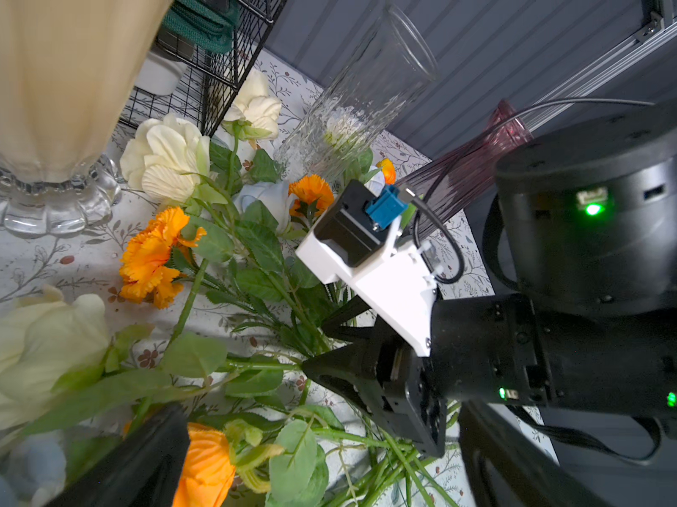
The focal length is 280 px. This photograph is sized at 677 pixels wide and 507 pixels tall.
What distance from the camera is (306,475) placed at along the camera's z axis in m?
0.19

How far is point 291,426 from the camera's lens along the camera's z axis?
19.6cm

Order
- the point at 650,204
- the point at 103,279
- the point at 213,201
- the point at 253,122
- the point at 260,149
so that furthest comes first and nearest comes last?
the point at 260,149 → the point at 253,122 → the point at 213,201 → the point at 103,279 → the point at 650,204

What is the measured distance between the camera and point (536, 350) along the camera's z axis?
148 mm

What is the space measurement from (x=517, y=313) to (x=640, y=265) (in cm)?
5.5

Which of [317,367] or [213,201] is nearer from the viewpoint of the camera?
[317,367]

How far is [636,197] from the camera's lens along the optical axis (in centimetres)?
10.3

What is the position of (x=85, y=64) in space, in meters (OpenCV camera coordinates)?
(-0.100, -0.070, 0.105)

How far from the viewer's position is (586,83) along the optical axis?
63.6 cm

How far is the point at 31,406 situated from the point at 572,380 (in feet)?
0.84

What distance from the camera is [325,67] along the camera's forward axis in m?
0.53

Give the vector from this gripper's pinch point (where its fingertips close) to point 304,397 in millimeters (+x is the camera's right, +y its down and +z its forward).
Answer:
(-25, 72, 161)

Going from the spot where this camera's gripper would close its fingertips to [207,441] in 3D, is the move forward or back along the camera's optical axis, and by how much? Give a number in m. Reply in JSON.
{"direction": "forward", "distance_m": 0.063}

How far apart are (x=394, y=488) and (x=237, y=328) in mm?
217

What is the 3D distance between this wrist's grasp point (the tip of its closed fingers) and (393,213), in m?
0.09

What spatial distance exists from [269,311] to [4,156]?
19.4cm

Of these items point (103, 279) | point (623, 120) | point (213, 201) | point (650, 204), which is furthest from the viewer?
point (213, 201)

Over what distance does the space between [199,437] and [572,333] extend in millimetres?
199

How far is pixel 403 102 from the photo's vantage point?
0.28 m

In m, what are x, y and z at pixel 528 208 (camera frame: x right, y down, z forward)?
(0.077, -0.017, 0.122)

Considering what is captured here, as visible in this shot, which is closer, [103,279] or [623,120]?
[623,120]

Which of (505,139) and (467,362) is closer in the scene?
(467,362)

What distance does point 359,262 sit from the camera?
6.12 inches

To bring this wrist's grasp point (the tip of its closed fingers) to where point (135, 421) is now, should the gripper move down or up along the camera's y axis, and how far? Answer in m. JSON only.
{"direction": "down", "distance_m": 0.036}

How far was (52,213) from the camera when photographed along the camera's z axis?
178mm

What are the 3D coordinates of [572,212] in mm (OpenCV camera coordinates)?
(87, -14, 112)

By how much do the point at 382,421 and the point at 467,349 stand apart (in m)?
0.06
